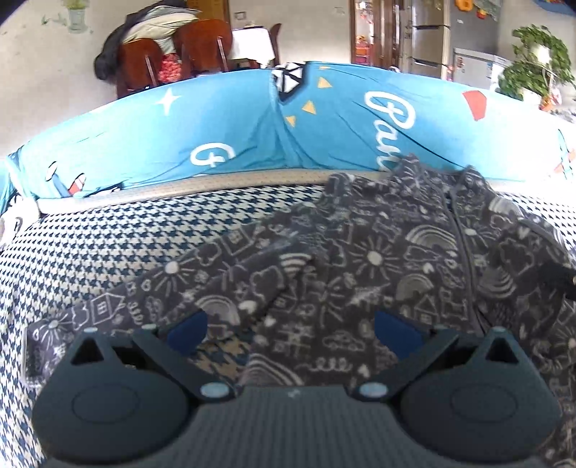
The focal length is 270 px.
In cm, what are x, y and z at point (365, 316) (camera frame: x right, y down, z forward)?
(6.2, 5.9, 22.2)

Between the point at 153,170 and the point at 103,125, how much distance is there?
0.153m

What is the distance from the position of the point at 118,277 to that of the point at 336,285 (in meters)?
0.262

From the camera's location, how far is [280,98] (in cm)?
35.9

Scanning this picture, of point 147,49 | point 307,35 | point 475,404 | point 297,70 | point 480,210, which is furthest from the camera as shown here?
point 307,35

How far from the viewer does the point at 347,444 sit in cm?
4.3

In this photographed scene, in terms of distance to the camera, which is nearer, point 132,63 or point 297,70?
point 297,70

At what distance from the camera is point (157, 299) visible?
0.253 metres

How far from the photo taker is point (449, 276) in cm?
24.2

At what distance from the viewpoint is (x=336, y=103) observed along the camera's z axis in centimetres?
36.1

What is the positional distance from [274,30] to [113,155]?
75.22 inches

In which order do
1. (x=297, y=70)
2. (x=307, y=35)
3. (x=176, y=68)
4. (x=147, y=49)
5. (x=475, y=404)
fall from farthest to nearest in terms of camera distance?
(x=307, y=35) → (x=176, y=68) → (x=147, y=49) → (x=297, y=70) → (x=475, y=404)

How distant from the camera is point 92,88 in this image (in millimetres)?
1030

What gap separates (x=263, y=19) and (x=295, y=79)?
3.868 metres

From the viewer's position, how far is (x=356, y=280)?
246mm

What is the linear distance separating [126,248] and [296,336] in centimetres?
26.6

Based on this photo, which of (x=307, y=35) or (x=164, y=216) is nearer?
(x=164, y=216)

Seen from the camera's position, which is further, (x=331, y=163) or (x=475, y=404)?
(x=331, y=163)

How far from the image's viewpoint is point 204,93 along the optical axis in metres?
0.361

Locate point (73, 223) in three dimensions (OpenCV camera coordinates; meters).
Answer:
(-0.407, -0.047, 0.371)

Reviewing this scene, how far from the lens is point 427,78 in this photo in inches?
13.56

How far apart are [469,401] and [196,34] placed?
5.578 ft

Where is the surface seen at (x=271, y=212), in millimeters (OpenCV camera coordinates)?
(-28, -46, 345)
